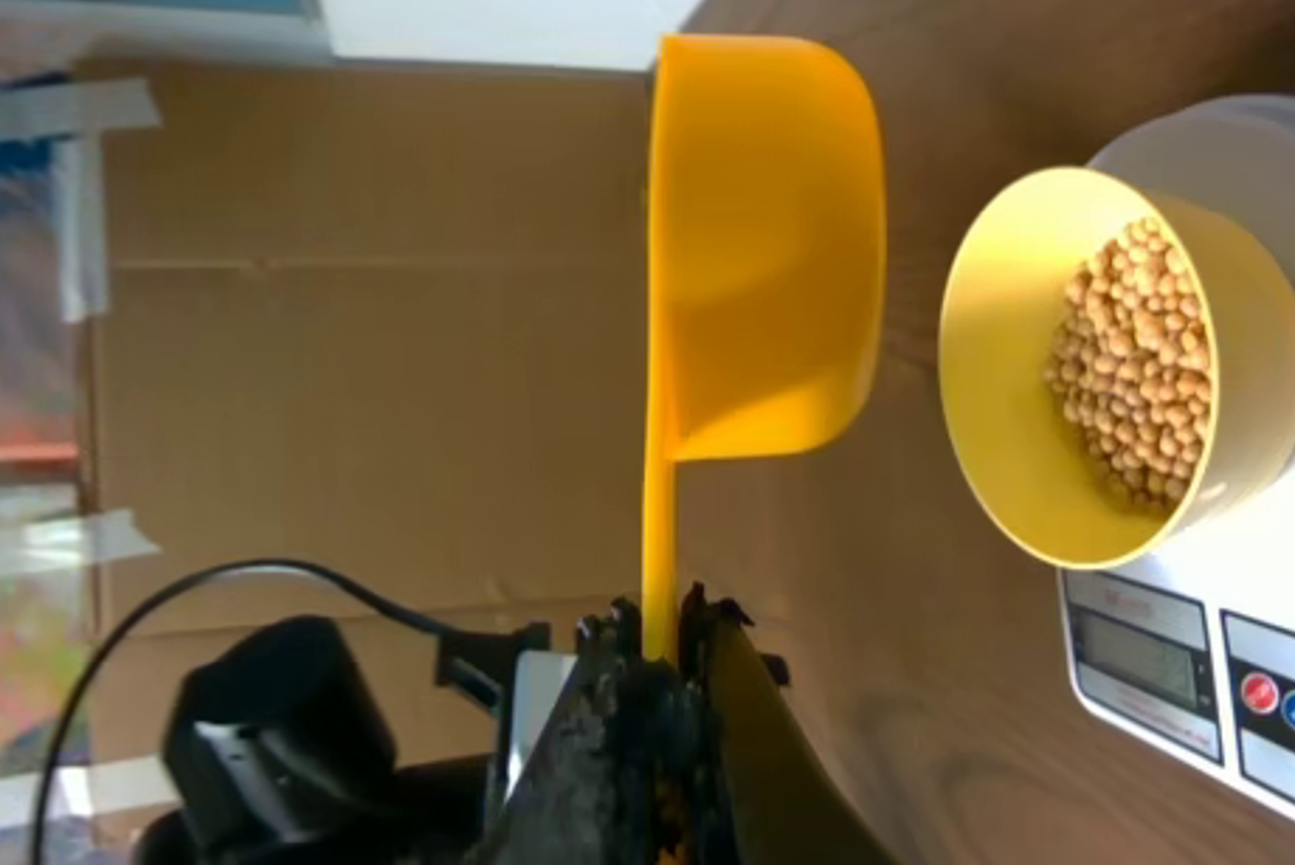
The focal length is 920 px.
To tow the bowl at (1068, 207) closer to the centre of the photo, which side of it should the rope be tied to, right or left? left
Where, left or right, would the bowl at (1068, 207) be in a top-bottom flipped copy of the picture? right
